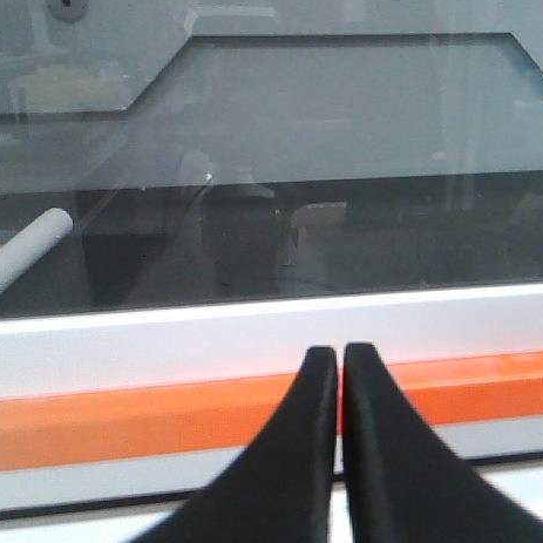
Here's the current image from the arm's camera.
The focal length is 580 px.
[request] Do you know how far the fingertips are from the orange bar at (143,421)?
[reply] 6.8in
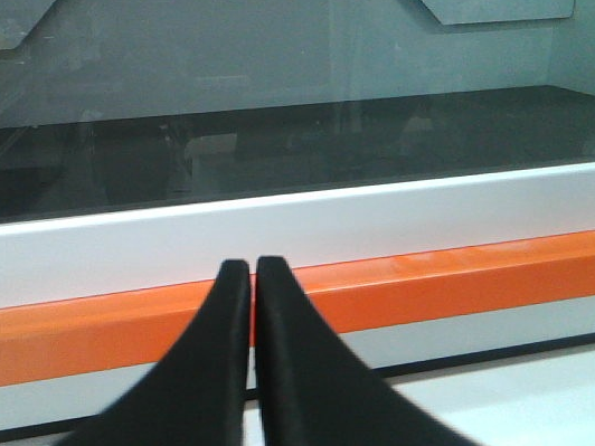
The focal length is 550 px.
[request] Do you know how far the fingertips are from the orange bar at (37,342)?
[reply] 5.8in
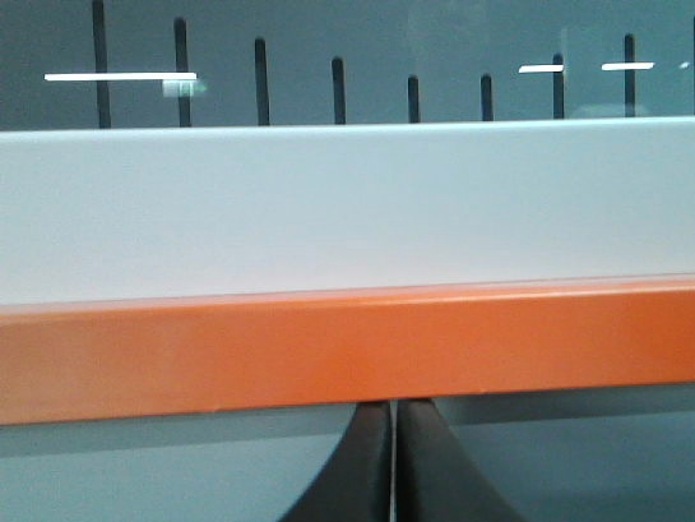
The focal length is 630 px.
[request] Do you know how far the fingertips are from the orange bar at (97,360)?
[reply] 2.8in
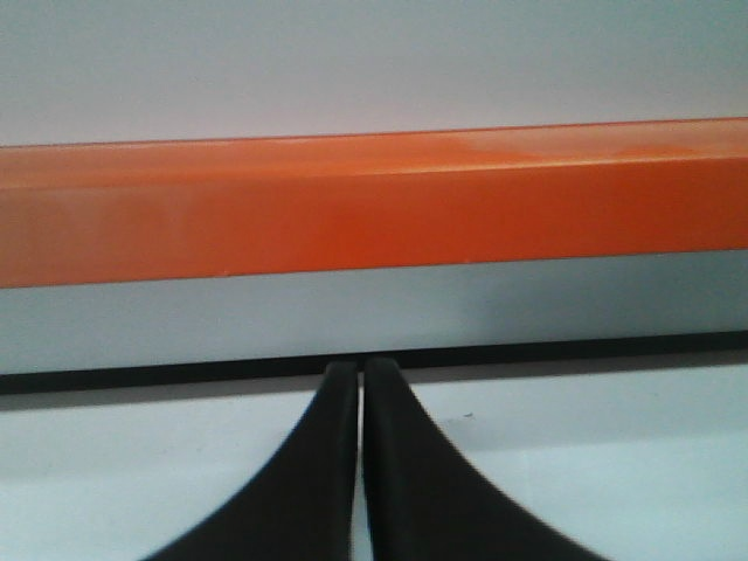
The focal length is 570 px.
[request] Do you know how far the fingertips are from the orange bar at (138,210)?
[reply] 2.3in
